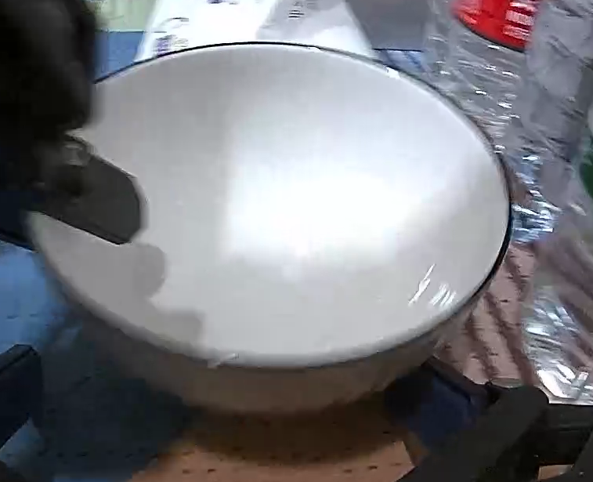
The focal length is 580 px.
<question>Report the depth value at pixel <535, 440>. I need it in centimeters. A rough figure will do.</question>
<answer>~8 cm</answer>
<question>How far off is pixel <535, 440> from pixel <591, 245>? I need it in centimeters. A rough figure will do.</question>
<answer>~7 cm</answer>
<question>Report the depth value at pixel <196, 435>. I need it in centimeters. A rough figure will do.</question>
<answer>~15 cm</answer>
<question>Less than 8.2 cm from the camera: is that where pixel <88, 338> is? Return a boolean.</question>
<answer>False</answer>
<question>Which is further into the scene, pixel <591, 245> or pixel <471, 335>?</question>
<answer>Pixel <471, 335></answer>
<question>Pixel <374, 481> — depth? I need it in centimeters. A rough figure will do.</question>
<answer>~14 cm</answer>
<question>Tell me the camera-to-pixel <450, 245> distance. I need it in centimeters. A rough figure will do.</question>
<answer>~14 cm</answer>
